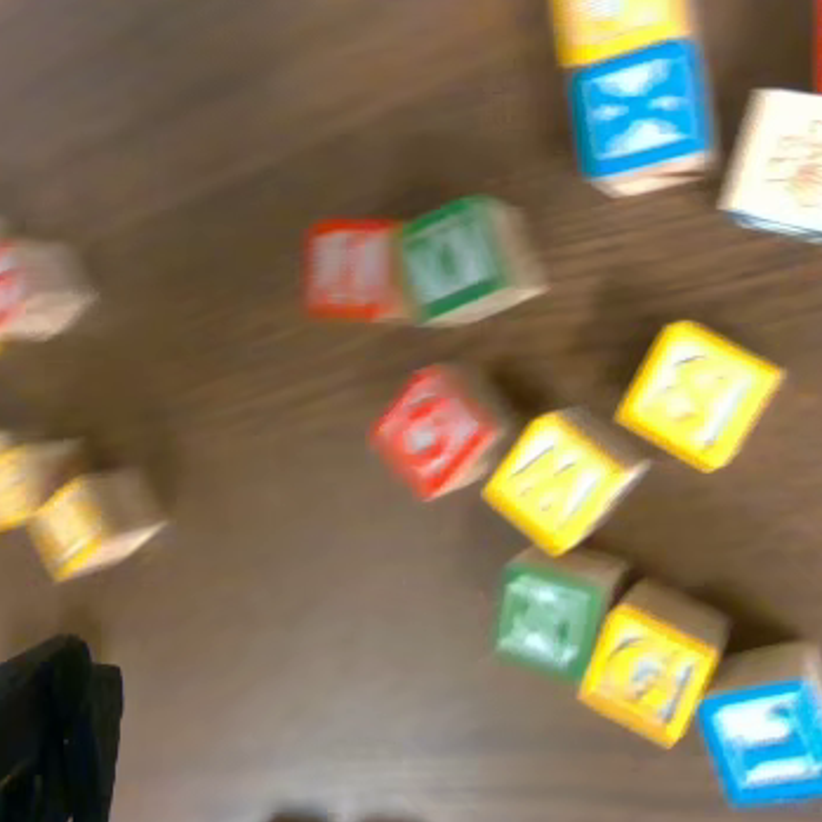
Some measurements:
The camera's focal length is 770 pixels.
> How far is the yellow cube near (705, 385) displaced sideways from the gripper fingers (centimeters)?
Maybe 6.1 centimetres to the right.
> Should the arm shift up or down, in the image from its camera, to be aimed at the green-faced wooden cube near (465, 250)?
Go up to aim at the green-faced wooden cube near (465, 250).
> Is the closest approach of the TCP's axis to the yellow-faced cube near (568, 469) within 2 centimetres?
No
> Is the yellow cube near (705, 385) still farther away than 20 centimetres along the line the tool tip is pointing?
No
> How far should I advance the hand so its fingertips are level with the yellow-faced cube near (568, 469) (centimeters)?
That'd be 11.9 centimetres.
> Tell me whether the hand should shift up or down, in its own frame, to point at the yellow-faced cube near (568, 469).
In gripper coordinates, pointing straight at the yellow-faced cube near (568, 469) requires the gripper to move down.
